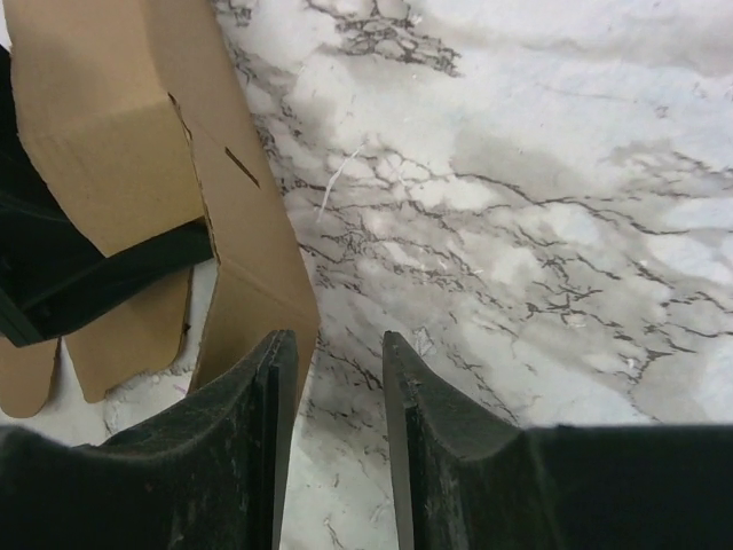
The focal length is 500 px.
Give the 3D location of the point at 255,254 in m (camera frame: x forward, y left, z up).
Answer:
(0.160, 0.036, 0.006)

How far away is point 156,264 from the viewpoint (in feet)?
0.671

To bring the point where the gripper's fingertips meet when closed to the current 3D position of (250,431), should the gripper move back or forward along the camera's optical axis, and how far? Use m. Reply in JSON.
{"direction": "back", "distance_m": 0.063}

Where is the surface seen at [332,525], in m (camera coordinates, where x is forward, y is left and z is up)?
(0.191, 0.013, -0.097)

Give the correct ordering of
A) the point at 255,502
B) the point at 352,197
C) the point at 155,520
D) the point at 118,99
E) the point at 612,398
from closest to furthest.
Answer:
1. the point at 155,520
2. the point at 255,502
3. the point at 118,99
4. the point at 612,398
5. the point at 352,197

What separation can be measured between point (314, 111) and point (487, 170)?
8.9cm

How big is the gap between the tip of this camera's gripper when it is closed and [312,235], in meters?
0.084

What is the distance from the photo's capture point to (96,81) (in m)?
0.147

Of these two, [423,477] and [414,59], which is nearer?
[423,477]

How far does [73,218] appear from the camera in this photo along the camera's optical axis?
0.498 feet

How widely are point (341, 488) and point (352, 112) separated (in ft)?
0.532

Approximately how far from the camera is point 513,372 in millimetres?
182

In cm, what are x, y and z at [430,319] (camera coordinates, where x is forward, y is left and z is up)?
(19.6, -2.5, -1.7)

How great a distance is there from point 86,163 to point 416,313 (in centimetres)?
12.6

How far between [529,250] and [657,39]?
0.095 metres

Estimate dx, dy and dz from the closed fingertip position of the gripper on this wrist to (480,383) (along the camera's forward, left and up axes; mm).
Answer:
(36, -51, -20)

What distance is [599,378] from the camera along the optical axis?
17.2cm

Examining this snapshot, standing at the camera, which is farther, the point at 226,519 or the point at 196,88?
the point at 196,88

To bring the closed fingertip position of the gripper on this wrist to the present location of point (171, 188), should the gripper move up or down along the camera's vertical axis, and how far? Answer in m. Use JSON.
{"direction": "up", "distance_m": 0.047}

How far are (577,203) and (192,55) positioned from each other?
0.511ft

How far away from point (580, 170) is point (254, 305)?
5.16 inches

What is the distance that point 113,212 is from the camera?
15.5 centimetres

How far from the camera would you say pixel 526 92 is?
0.669 ft

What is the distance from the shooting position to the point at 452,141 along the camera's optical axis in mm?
210

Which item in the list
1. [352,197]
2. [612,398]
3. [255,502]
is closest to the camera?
[255,502]

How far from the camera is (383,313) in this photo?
0.667 ft

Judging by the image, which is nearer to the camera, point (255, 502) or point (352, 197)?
point (255, 502)
